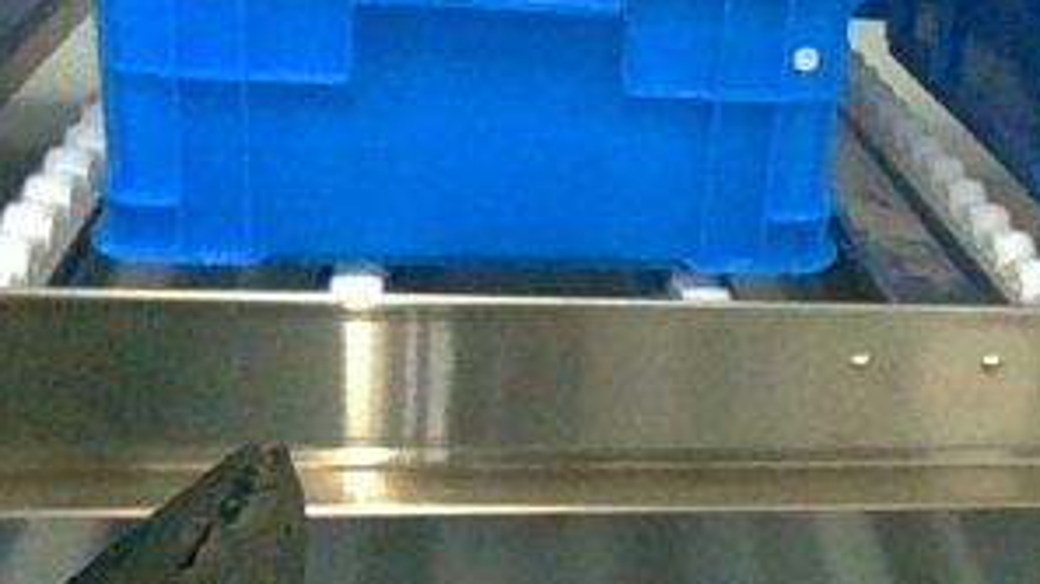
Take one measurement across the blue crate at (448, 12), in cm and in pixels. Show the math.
Actual span ≈ 29.5 cm
Endpoints: (96, 6), (846, 20)
Span in pixels = √((846 − 96)² + (20 − 6)²) = 750 px
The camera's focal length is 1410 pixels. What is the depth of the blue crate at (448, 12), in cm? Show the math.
Distance = focal length × actual span / span in pixels = 1410 × 29.5 / 750 = 55.5 cm
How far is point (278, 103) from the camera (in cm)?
55.5
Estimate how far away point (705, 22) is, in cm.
56.9
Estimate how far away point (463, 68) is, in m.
0.559
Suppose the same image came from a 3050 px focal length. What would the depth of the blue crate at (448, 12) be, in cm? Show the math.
Distance = focal length × actual span / span in pixels = 3050 × 29.5 / 750 = 120.0 cm
